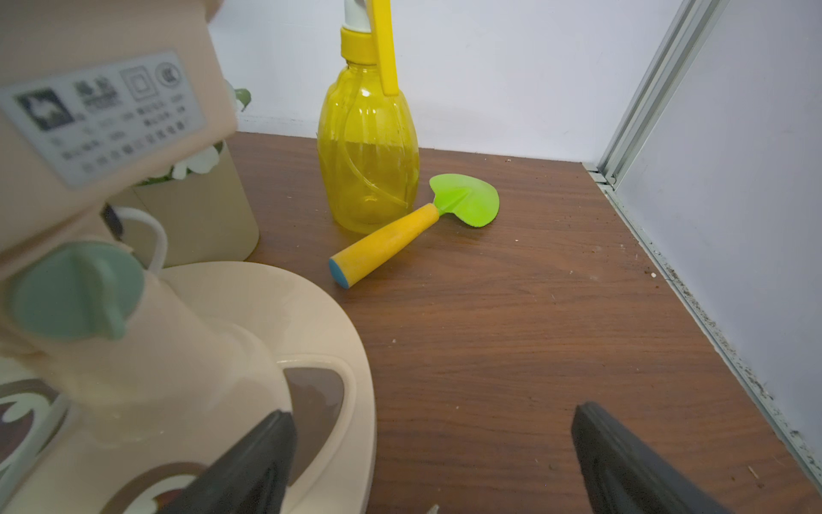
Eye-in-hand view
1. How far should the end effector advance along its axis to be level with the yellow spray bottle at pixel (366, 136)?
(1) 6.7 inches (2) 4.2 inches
1
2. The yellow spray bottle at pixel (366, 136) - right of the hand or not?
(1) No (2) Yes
1
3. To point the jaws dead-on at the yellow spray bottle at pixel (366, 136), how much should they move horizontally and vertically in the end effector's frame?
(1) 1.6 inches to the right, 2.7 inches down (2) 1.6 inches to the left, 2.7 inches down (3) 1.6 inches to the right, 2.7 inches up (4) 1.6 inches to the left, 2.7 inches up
4
